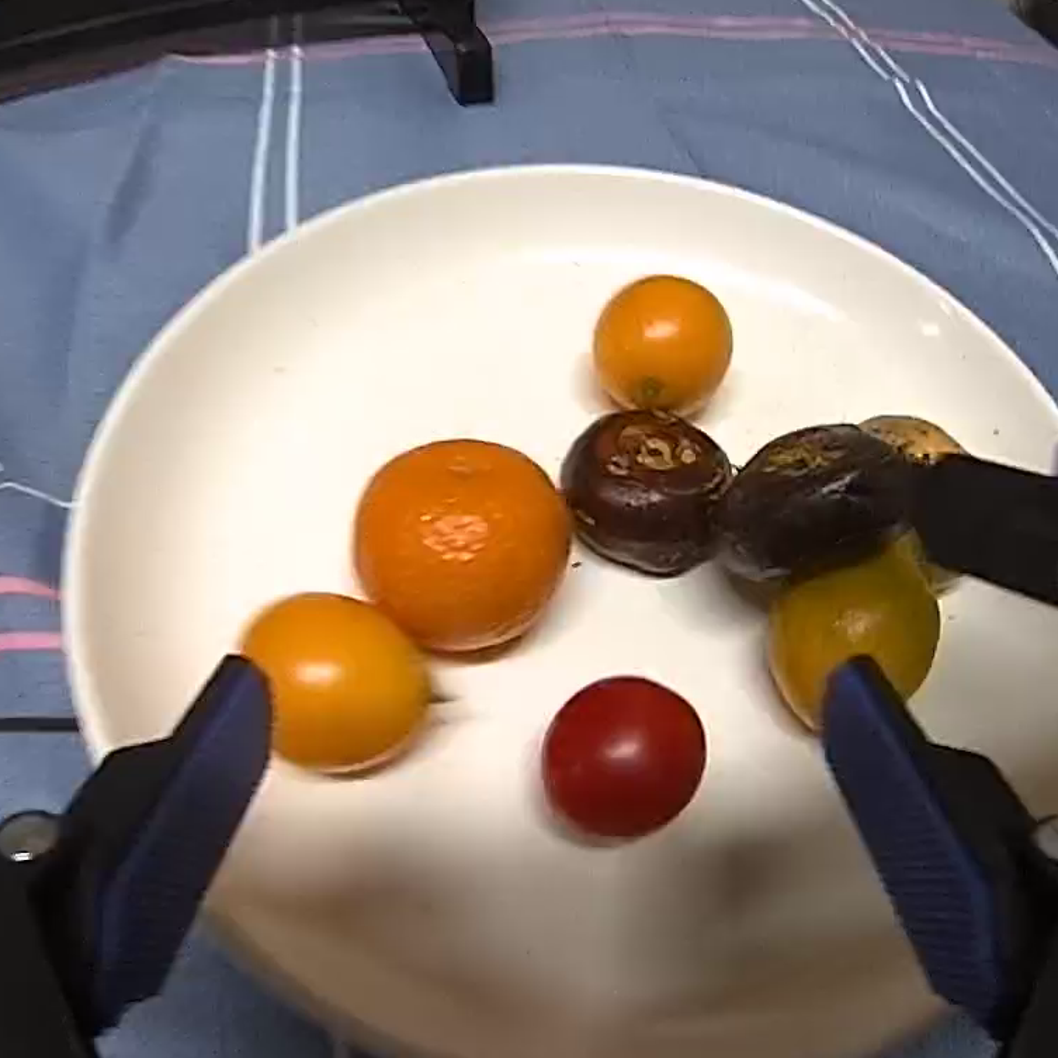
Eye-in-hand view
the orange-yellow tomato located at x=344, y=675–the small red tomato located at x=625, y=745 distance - 5.3 cm.
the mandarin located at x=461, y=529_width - 4.4 cm.
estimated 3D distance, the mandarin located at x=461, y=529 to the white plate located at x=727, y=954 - 10.2 cm.
